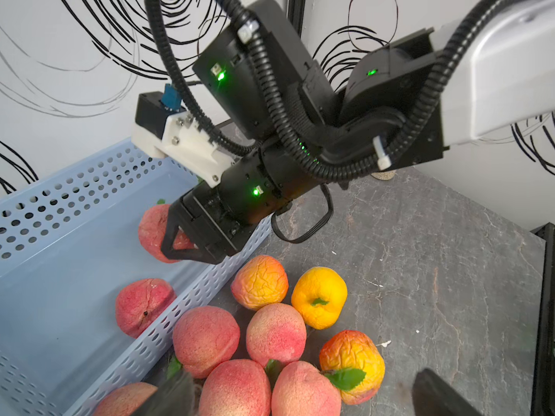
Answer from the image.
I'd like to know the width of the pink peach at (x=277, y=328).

It's about 6.5 centimeters across.

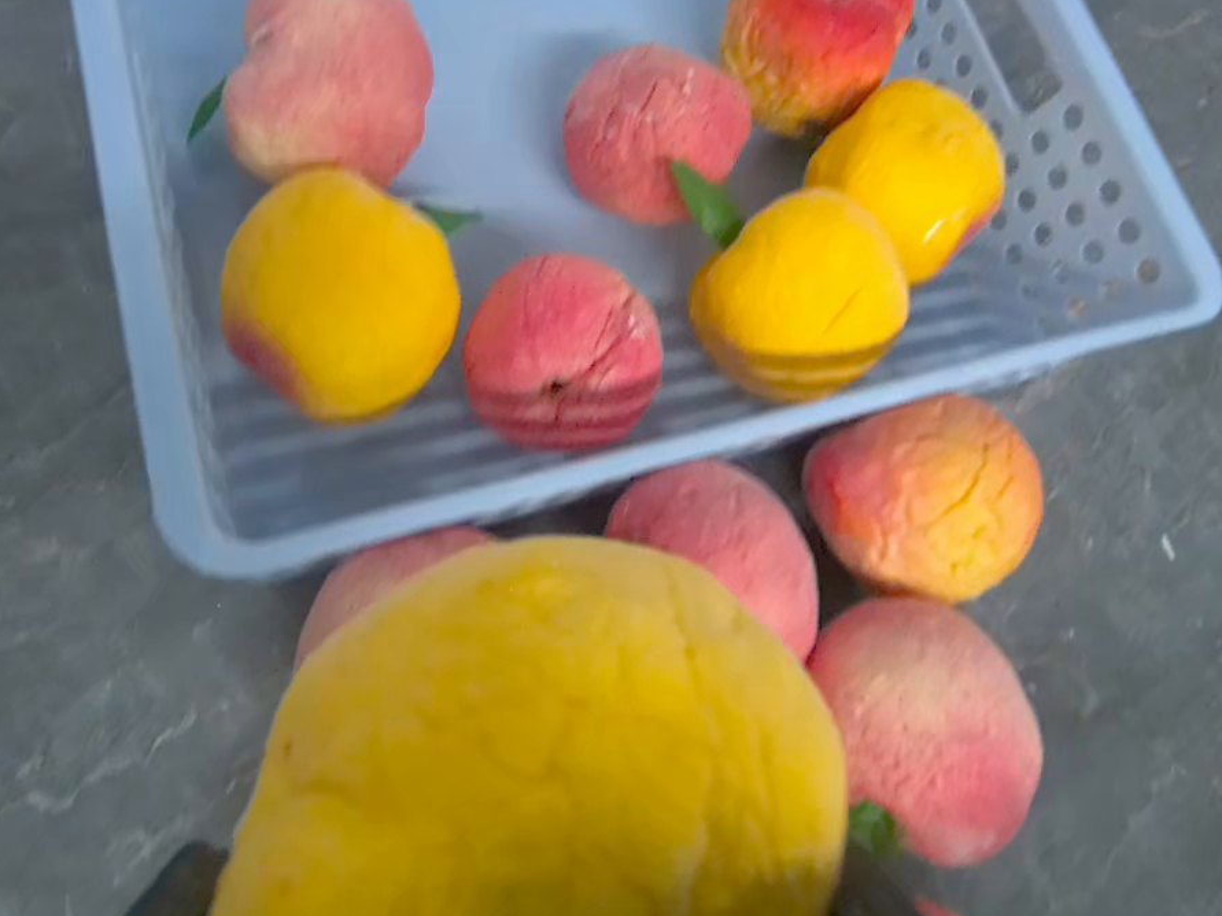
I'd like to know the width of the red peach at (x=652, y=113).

It's about 6.0 centimeters across.

